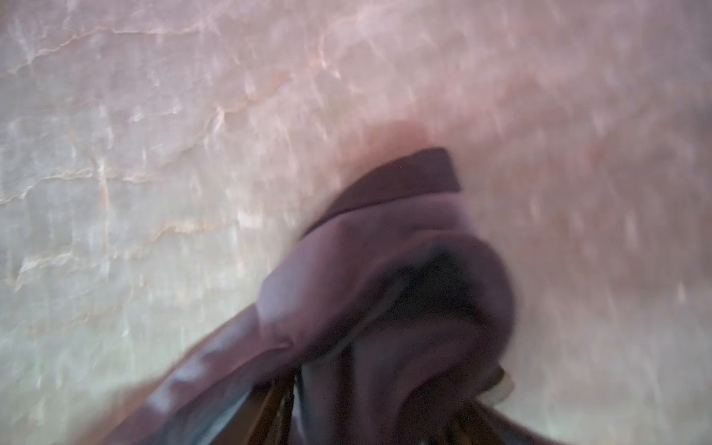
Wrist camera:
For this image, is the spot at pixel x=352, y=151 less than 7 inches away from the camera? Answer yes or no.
yes

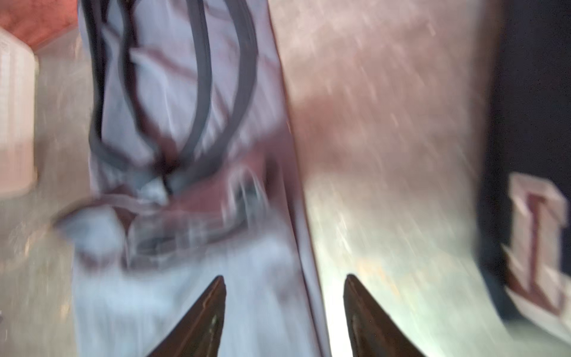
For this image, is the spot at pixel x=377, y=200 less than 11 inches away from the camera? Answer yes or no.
yes

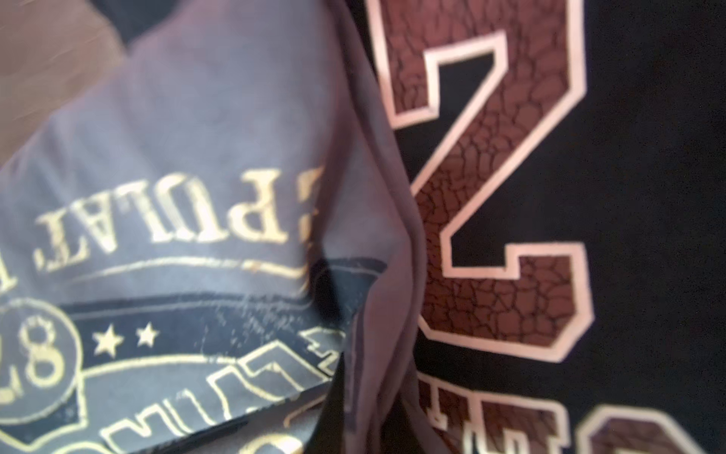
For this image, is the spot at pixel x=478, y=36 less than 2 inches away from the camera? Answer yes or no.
no

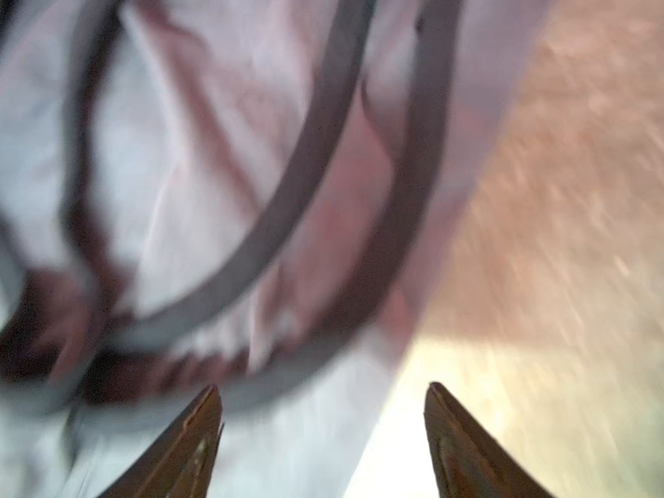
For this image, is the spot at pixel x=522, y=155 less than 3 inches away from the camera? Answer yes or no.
no

